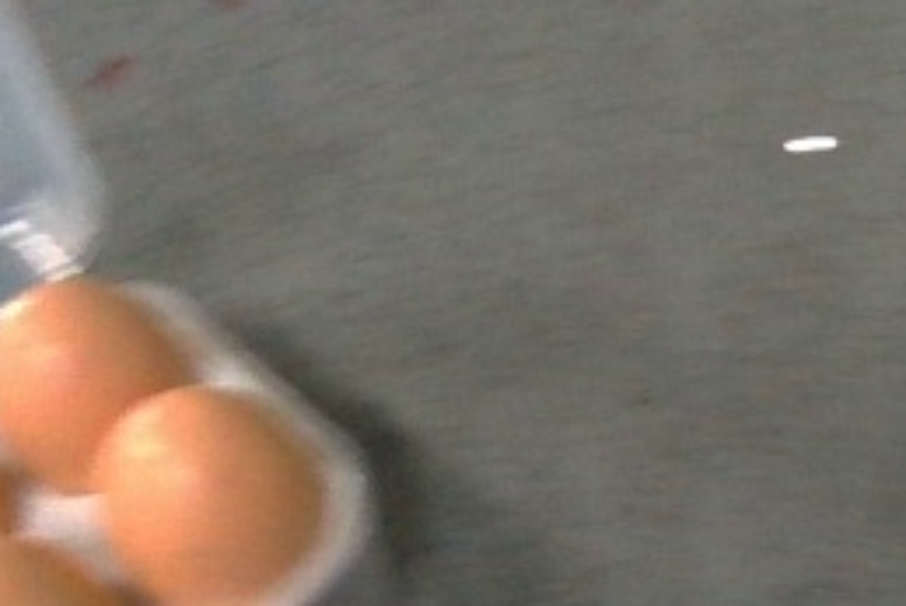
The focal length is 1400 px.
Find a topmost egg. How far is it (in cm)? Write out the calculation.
Position in the image: (78, 352)
Opposite edges: (2, 440), (138, 299)
Apparent span = √((138 − 2)² + (440 − 299)²) = 196 px
Physical span ≈ 3.9 cm
Distance from the camera = focal length × physical span / apparent span = 1400 × 3.9 / 196 = 27.9 cm
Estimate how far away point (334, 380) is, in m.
0.342
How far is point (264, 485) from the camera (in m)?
0.258
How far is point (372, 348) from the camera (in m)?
0.347
